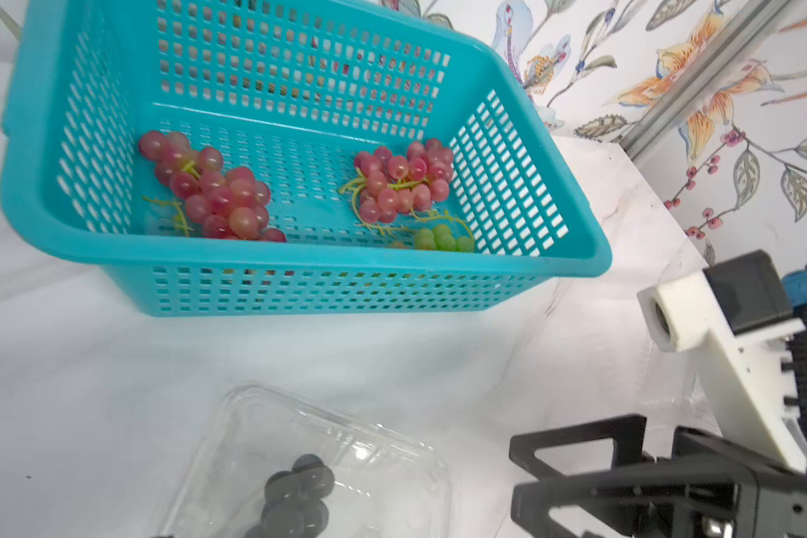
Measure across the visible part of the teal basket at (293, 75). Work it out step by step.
Physical size ≈ 35.0 cm
Opposite edges: (8, 144), (553, 144)
Apparent size = 553 - 8 = 545 px
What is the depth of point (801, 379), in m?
0.177
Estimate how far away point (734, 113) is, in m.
0.586
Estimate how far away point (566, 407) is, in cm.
35.3
